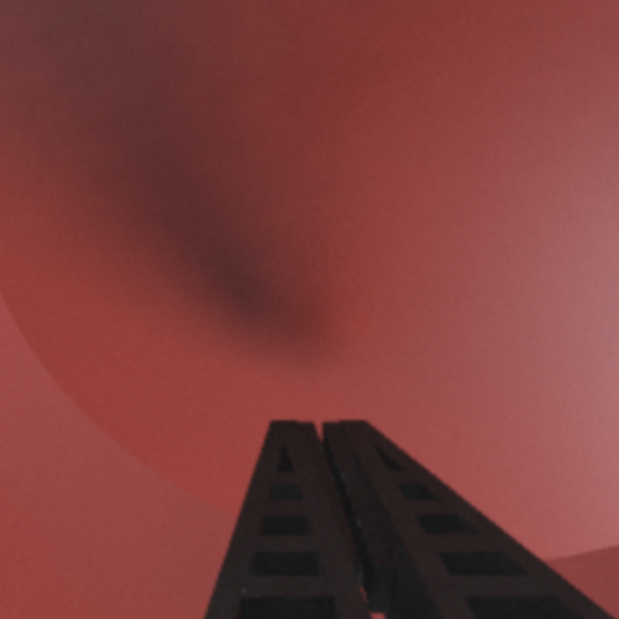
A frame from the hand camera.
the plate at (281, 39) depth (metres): 0.092
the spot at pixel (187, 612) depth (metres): 0.146
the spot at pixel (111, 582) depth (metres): 0.144
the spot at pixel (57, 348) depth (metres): 0.125
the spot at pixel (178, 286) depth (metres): 0.115
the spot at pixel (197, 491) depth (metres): 0.140
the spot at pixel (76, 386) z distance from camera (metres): 0.129
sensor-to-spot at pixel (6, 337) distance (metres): 0.124
